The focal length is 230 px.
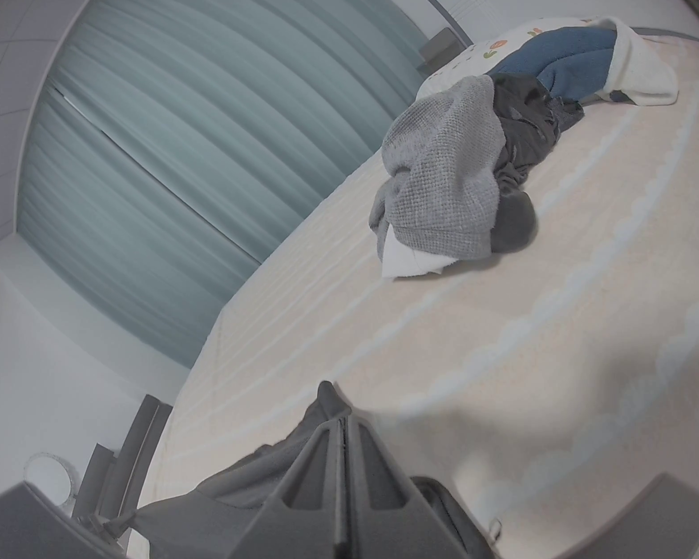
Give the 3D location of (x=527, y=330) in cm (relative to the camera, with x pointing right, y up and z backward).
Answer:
(11.4, -3.0, -12.4)

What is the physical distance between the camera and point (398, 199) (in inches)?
6.94

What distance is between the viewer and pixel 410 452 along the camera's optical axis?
0.403 feet

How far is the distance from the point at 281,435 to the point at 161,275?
1908mm

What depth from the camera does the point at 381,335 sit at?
0.714ft

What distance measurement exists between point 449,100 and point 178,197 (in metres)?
1.620

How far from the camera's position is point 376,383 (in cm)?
18.2

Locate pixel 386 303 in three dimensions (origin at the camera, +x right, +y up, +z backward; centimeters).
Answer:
(4.0, -2.6, -24.3)

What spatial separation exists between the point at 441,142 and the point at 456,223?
0.063 metres

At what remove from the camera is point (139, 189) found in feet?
3.729

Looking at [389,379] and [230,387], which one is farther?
[230,387]

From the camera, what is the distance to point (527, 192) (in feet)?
0.636

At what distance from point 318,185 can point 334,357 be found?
126.1 cm

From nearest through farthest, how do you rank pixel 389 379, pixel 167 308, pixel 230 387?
pixel 389 379
pixel 230 387
pixel 167 308

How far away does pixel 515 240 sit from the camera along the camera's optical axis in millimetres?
161

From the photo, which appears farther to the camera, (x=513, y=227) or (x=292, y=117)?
(x=292, y=117)

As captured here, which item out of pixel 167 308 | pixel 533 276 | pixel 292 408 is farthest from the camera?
pixel 167 308

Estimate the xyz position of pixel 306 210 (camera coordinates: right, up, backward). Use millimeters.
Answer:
(-260, 424, -1378)

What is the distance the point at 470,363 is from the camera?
13.8 cm

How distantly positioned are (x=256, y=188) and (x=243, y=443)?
1.354 m

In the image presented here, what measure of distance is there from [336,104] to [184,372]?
2.792m

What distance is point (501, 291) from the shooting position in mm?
155

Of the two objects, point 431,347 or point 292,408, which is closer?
point 431,347
